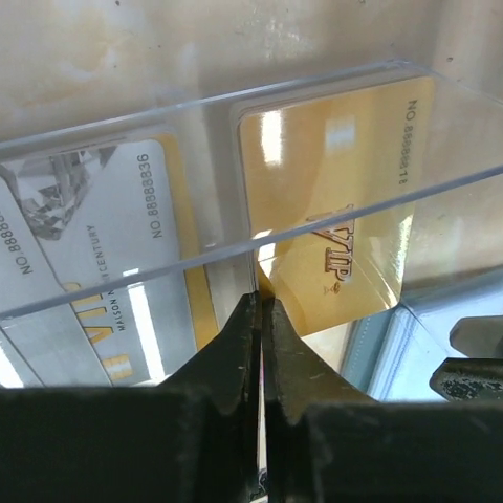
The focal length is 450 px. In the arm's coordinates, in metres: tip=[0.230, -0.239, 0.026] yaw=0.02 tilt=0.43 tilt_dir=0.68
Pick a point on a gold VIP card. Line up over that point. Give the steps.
Gold VIP card: at (332, 147)
Spot straight below the gripper: (247, 285)
Gap right in the image ≈ 0.020 m
Gap up in the image ≈ 0.055 m
Image right, in the arm's axes = (cos(yaw), sin(yaw)) = (cos(0.02), sin(0.02)) = (1.000, 0.020)
Image up, in the arm's axes = (-sin(yaw), cos(yaw)) = (-0.020, 1.000)
Move = gap right * image right + gap up * image up = 0.020 * (1.000, 0.020) + 0.055 * (-0.020, 1.000) = (0.019, 0.055) m
Goal = tip + move = (0.230, -0.239) + (0.019, 0.055) = (0.249, -0.184) m
Length of the move = sqrt(0.019^2 + 0.055^2) = 0.058 m
Already lined up (within 0.02 m)? 0.058 >= 0.02, so no
